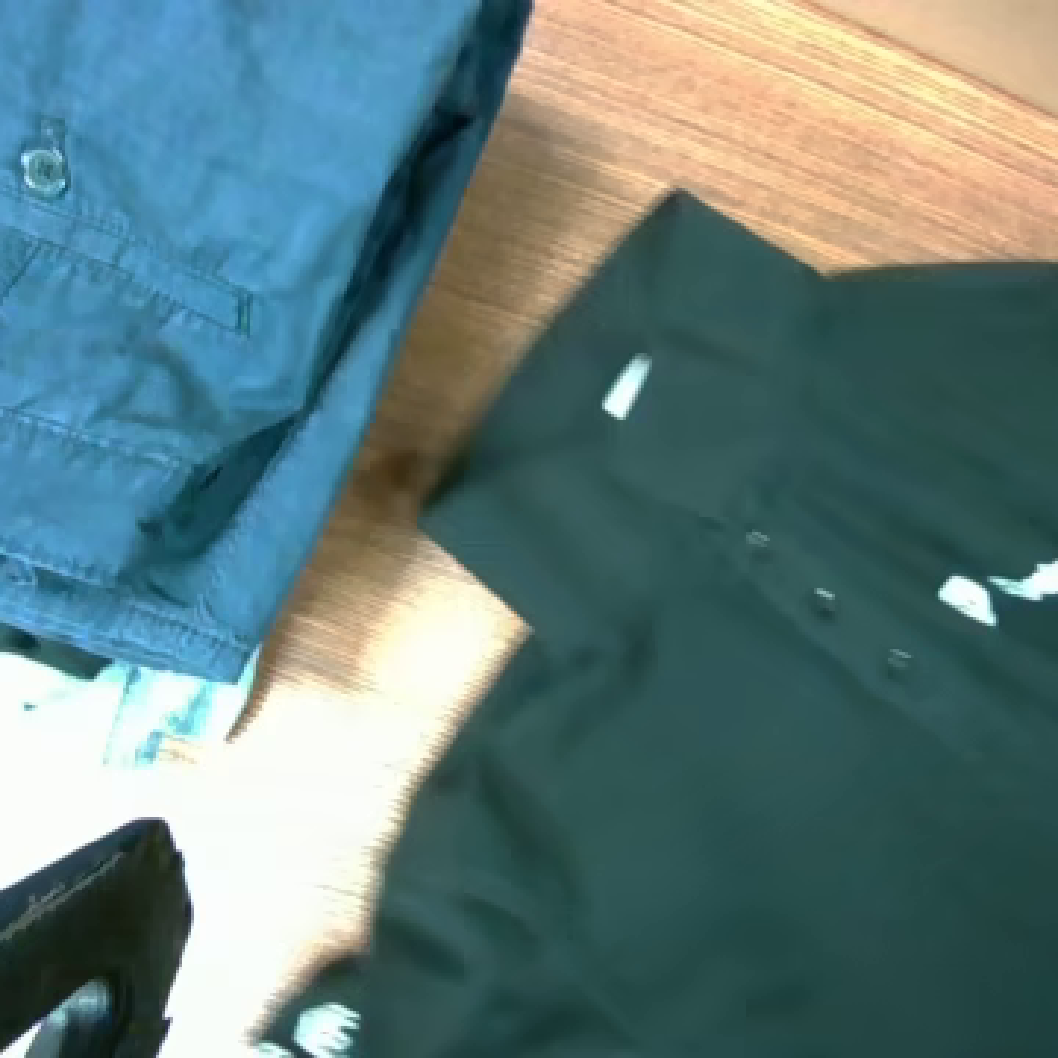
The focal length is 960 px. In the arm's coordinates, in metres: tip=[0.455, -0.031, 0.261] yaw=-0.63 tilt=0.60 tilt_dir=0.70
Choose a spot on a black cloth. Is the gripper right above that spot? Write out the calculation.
Black cloth: pixel (792, 783)
Where the gripper would land: (536, 705)
Gap right in the image: about 0.100 m
Gap up in the image: about -0.030 m
Image right, in the arm's axes = (cos(yaw), sin(yaw)) = (cos(-0.63), sin(-0.63)) = (0.808, -0.589)
Image up, in the arm's axes = (-sin(yaw), cos(yaw)) = (0.589, 0.808)
Move = gap right * image right + gap up * image up = 0.100 * (0.808, -0.589) + (-0.030) * (0.589, 0.808) = (0.063, -0.083) m
Target = tip + move = (0.455, -0.031) + (0.063, -0.083) = (0.518, -0.114) m
Distance to move = sqrt(0.063^2 + (-0.083)^2) = 0.104 m
Lined up (within 0.02 m)? 0.104 >= 0.02, so no
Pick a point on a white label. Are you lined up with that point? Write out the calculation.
White label: pixel (624, 395)
Where the gripper would land: (536, 705)
Gap right in the image: about 0.031 m
Gap up in the image: about 0.120 m
Image right, in the arm's axes = (cos(yaw), sin(yaw)) = (cos(-0.63), sin(-0.63)) = (0.808, -0.589)
Image up, in the arm's axes = (-sin(yaw), cos(yaw)) = (0.589, 0.808)
Move = gap right * image right + gap up * image up = 0.031 * (0.808, -0.589) + 0.120 * (0.589, 0.808) = (0.096, 0.079) m
Target = tip + move = (0.455, -0.031) + (0.096, 0.079) = (0.551, 0.048) m
Distance to move = sqrt(0.096^2 + 0.079^2) = 0.124 m
Lined up (within 0.02 m)? 0.124 >= 0.02, so no
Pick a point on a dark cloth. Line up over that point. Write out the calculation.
Dark cloth: pixel (80, 210)
Where the gripper would land: (536, 705)
Gap right in the image: about -0.143 m
Gap up in the image: about 0.150 m
Image right, in the arm's axes = (cos(yaw), sin(yaw)) = (cos(-0.63), sin(-0.63)) = (0.808, -0.589)
Image up, in the arm's axes = (-sin(yaw), cos(yaw)) = (0.589, 0.808)
Move = gap right * image right + gap up * image up = -0.143 * (0.808, -0.589) + 0.150 * (0.589, 0.808) = (-0.027, 0.205) m
Target = tip + move = (0.455, -0.031) + (-0.027, 0.205) = (0.428, 0.174) m
Distance to move = sqrt((-0.027)^2 + 0.205^2) = 0.207 m
Lined up before moving (within 0.02 m)? 0.207 >= 0.02, so no
